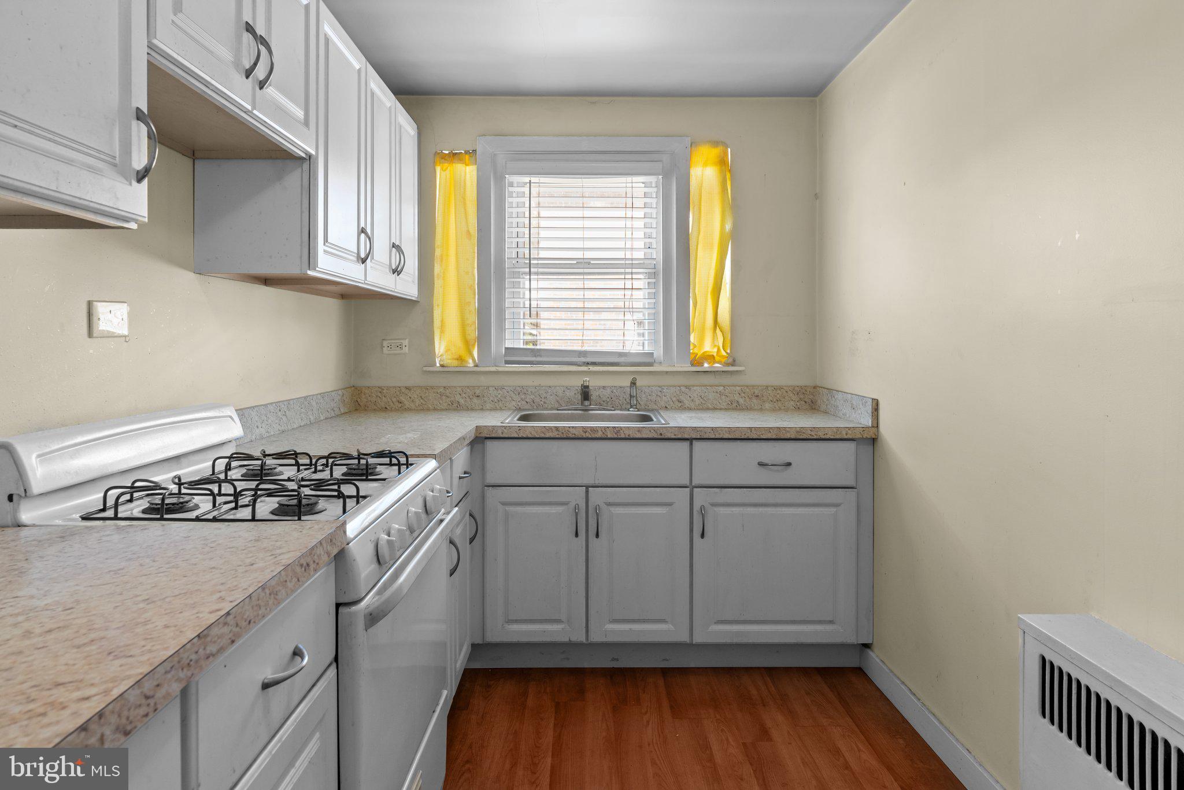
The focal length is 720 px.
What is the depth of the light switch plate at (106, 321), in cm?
160.5
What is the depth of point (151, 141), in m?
1.159
